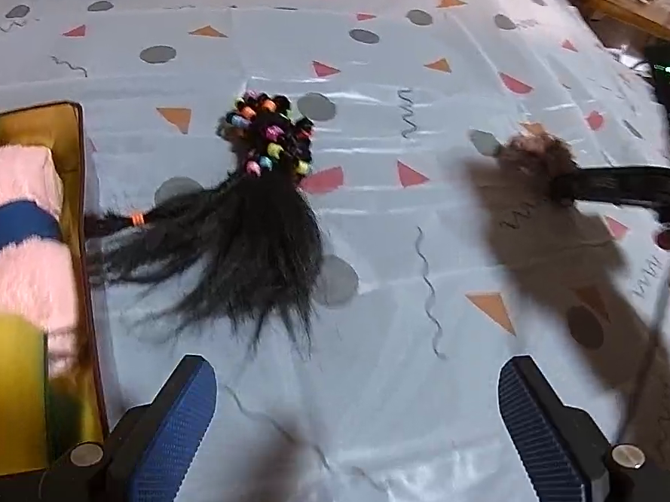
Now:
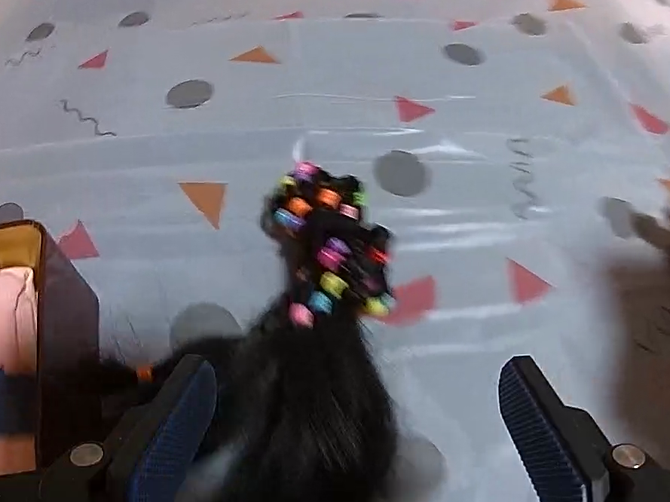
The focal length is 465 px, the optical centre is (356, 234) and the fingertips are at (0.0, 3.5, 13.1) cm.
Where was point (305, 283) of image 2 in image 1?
[253, 156]
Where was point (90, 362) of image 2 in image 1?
[95, 215]
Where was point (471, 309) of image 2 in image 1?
[369, 186]
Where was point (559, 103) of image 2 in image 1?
[439, 70]
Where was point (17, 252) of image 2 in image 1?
[39, 134]
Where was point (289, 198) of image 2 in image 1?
[240, 109]
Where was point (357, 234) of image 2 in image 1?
[290, 126]
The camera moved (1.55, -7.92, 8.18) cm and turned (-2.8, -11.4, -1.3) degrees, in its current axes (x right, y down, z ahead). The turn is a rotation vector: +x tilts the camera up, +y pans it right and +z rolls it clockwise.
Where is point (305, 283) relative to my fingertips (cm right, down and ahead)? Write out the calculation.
In image 1: (253, 156)
Lens distortion: small
Corrected for the turn = (253, 156) rotated by (2.8, 11.4, 1.3) degrees = (349, 133)
Parallax in y = 133 - 283 = -150 px
Pixels from centre = 133 - 234 = -101 px
Depth = (focal length × move down - pixels from centre × move ahead) / parallax = (465 × (-7.92) - (-101) × 8.18) / (-150) = (-3682.8 - (-826.18)) / (-150) = -2856.62 / (-150) = 19.0 cm
Right of the camera = (x - centre x) × depth / focal length = (305 - 356) × 19.0 / 465 = -2.1 cm
Down from the camera = (y - centre y) × depth / focal length = (283 - 234) × 19.0 / 465 = 2.0 cm
Offset = (right, down, depth) - fingertips = (-2.1, 2.0, 19.0) - (0.0, 3.5, 13.1) = (-2.1, -1.5, 5.9) cm
Between the fingers? no
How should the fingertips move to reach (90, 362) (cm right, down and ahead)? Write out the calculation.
In image 1: (95, 215)
Lens distortion: too large to triangulate
Estimated depth ≈ 16.1 cm
Right of the camera ≈ -10.8 cm
Down from the camera ≈ 5.2 cm
Offset = (right, down, depth) - fingertips = (-10.8, 5.2, 16.1) - (0.0, 3.5, 13.1) = (-10.8, 1.7, 3.0) cm
Between the fingers? no
